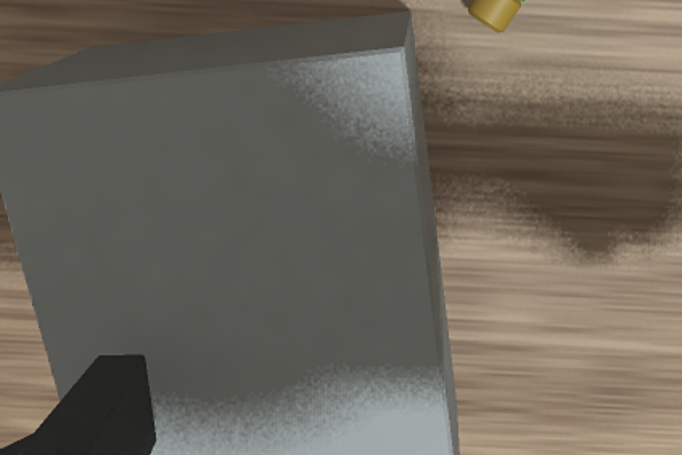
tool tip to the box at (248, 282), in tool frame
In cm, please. left: 3.4 cm; up: 2.1 cm; forward: 0.6 cm
